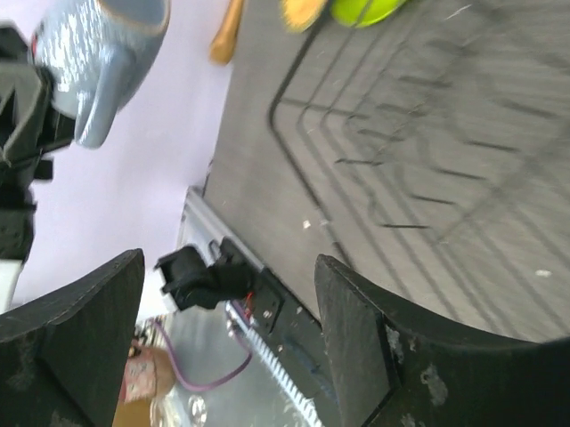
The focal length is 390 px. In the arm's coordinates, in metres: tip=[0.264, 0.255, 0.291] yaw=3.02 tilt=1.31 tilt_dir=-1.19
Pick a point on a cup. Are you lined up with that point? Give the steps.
Cup: pixel (100, 53)
Where the gripper would land, going straight down: (552, 262)
Error right in the image ≈ -0.072 m
Error up in the image ≈ 0.110 m
Image right, in the arm's axes = (cos(yaw), sin(yaw)) = (cos(3.02), sin(3.02)) = (-0.993, 0.121)
Image up, in the arm's axes = (-sin(yaw), cos(yaw)) = (-0.121, -0.993)
Move = error right × image right + error up × image up = -0.072 × (-0.993, 0.121) + 0.110 × (-0.121, -0.993) = (0.058, -0.118) m
Goal = tip + move = (0.264, 0.255) + (0.058, -0.118) = (0.322, 0.137) m
Length of the move = √(0.058² + (-0.118)²) = 0.131 m
Lined up (within 0.02 m)? 0.131 ≥ 0.02, so no
